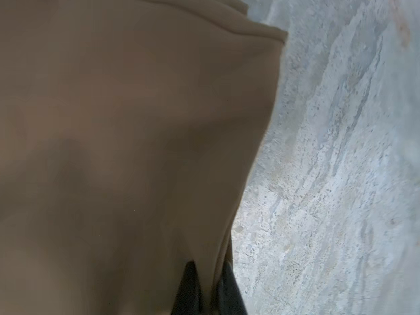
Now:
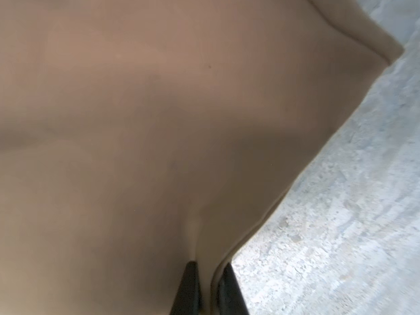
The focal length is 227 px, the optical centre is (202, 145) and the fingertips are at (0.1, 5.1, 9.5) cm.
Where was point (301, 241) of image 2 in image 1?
[244, 229]
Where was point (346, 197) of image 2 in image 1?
[268, 182]
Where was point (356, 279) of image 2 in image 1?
[297, 245]
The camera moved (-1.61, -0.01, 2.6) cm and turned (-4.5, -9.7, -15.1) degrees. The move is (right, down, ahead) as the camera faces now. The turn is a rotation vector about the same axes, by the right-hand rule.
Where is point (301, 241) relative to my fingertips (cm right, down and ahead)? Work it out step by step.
Match in image 1: (244, 229)
Lens distortion: small
Without the rotation = (244, 229) rotated by (4.5, 9.7, 15.1) degrees = (261, 225)
Disparity in x = 261 - 301 = -40 px
Pixels from centre = 261 - 202 = 59 px
Depth = (focal length · move right - pixels from centre · move ahead) / disparity = (227 · (-1.61) - 59 · 2.6) / (-40) = (-365.47 - 153.4) / (-40) = -518.87 / (-40) = 13.0 cm
Right of the camera ≈ 5.6 cm
Down from the camera ≈ 5.1 cm
From the fingertips = (right, down, depth) - fingertips = (5.6, 5.1, 13.0) - (0.1, 5.1, 9.5) = (5.5, 0.0, 3.5) cm
Between the fingers? no
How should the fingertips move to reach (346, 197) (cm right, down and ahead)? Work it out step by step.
Match in image 1: (268, 182)
Lens distortion: small
Without the rotation = (268, 182) rotated by (4.5, 9.7, 15.1) degrees = (300, 188)
Disparity in x = 300 - 346 = -46 px
Pixels from centre = 300 - 202 = 98 px
Depth = (focal length · move right - pixels from centre · move ahead) / disparity = (227 · (-1.61) - 98 · 2.6) / (-46) = (-365.47 - 254.8) / (-46) = -620.27 / (-46) = 13.5 cm
Right of the camera ≈ 8.6 cm
Down from the camera ≈ 2.9 cm
From the fingertips = (right, down, depth) - fingertips = (8.6, 2.9, 13.5) - (0.1, 5.1, 9.5) = (8.5, -2.2, 4.0) cm
Between the fingers? no
